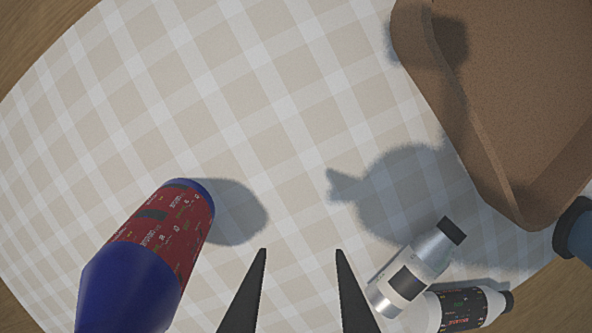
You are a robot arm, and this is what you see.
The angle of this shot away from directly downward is 17 degrees.
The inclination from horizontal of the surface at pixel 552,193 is 90 degrees.
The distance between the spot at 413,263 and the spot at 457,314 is 9cm.
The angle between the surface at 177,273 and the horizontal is 89 degrees.
